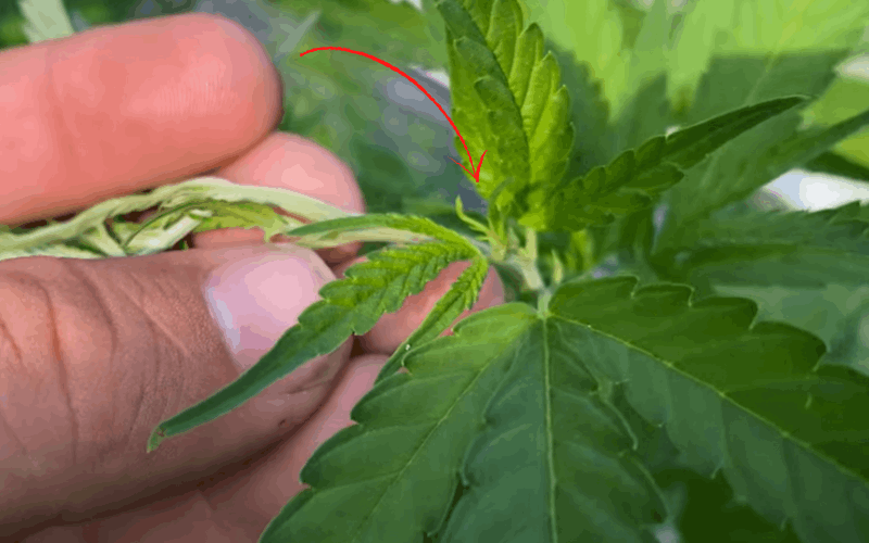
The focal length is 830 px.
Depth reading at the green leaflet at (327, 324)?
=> roughly 0.073 m
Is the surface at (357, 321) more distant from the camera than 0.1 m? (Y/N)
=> N
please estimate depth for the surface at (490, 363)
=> roughly 0.082 m
